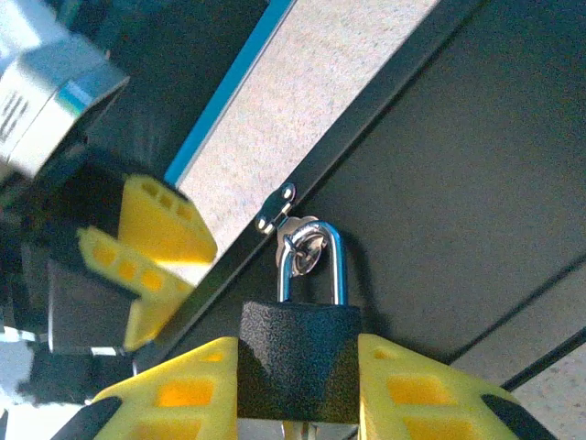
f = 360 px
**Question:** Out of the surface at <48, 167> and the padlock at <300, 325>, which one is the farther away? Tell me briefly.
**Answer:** Farther: the surface at <48, 167>

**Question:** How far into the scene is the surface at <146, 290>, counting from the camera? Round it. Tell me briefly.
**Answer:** Estimated at 15 cm.

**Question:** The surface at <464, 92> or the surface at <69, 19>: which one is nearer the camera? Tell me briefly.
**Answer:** Should be the surface at <464, 92>.

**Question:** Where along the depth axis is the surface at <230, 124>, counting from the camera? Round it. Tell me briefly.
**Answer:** It's 56 cm away.

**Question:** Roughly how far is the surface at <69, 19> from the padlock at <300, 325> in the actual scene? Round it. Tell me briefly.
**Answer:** Looks like 63 cm.

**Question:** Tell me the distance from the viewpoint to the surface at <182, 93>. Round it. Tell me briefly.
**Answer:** It's roughly 64 cm from the lens.

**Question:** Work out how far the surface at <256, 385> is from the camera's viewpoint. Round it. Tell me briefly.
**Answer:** I'd say 8 cm.

